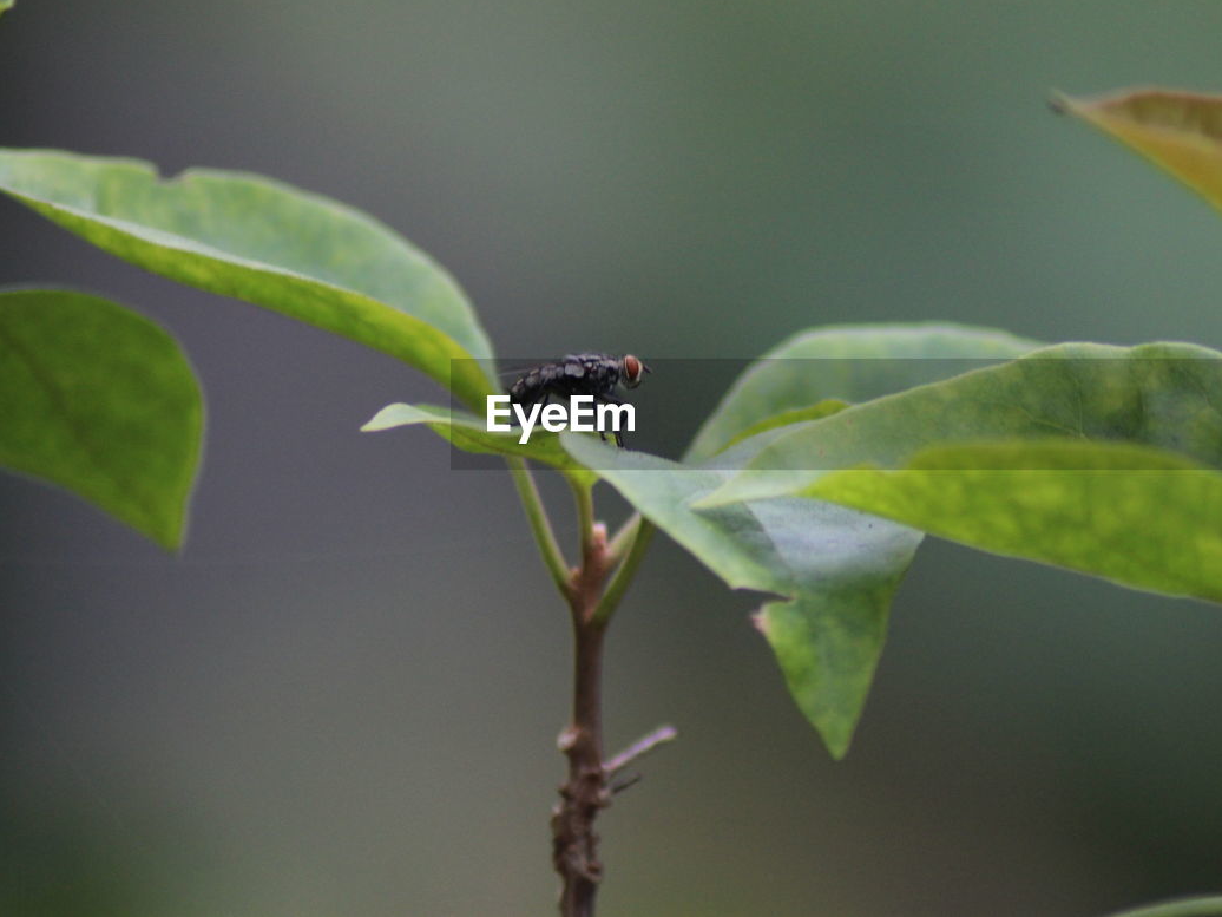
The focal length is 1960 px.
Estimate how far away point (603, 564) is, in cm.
11.7
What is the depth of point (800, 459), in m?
0.098
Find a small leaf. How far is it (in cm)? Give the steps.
Location: (845, 372)
Edge pixels: (694, 438), (1038, 345)
Apparent size = √((1038 - 694)² + (438 - 345)²) = 356 px
True size ≈ 2.3 cm
Depth = focal length · true size / apparent size = 1960 · 2.3 / 356 = 12.7 cm
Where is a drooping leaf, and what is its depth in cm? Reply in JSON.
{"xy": [1085, 408], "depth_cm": 10.4}
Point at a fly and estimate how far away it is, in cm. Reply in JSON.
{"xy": [580, 380], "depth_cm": 13.4}
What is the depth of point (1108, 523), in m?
0.094
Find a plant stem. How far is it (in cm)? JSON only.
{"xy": [540, 523], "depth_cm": 11.8}
